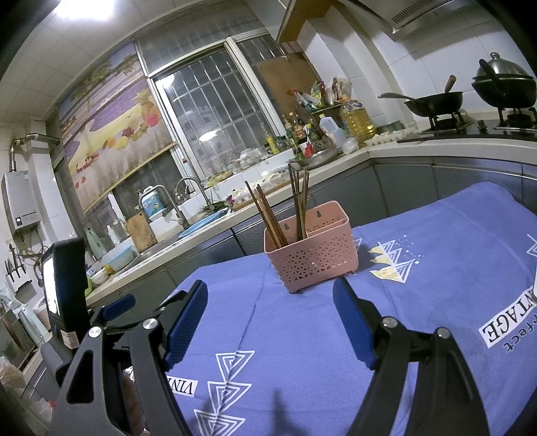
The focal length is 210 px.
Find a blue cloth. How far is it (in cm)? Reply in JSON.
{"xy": [273, 364], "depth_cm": 26.7}
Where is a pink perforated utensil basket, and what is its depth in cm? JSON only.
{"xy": [327, 255], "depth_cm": 36.7}
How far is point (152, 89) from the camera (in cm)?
114.2
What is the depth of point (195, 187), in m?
1.394
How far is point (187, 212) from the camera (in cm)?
135.0
